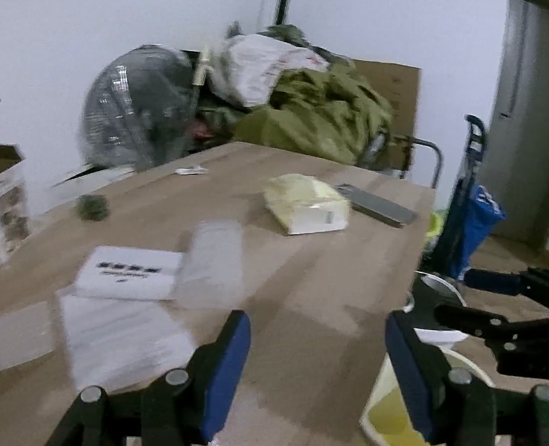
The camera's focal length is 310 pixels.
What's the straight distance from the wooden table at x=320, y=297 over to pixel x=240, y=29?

The wooden table at x=320, y=297 and pixel x=240, y=29 are 1.57 meters apart.

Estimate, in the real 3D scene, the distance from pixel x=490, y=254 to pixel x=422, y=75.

The actual distance between pixel x=490, y=254 and pixel x=422, y=75 is close to 1.39 meters.

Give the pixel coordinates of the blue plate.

I can't spot any blue plate.

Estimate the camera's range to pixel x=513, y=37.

Pixel x=513, y=37 sits 1.44 meters from the camera.

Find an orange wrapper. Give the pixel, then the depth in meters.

This image doesn't seem to have an orange wrapper in it.

